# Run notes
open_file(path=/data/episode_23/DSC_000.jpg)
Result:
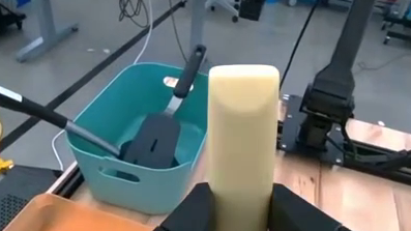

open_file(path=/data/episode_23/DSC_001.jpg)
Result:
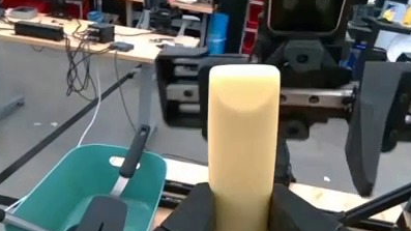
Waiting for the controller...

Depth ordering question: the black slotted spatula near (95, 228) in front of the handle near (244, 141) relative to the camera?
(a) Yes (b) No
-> b
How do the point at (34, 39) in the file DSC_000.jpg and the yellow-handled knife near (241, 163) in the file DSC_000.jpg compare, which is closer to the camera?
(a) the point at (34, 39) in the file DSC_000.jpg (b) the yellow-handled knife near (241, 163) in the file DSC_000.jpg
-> b
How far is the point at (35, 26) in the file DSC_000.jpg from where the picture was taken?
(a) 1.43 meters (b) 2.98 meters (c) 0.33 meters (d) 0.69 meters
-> b
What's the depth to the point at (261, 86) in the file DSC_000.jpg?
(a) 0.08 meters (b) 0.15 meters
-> a
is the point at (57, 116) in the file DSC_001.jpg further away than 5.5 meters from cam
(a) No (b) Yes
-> a
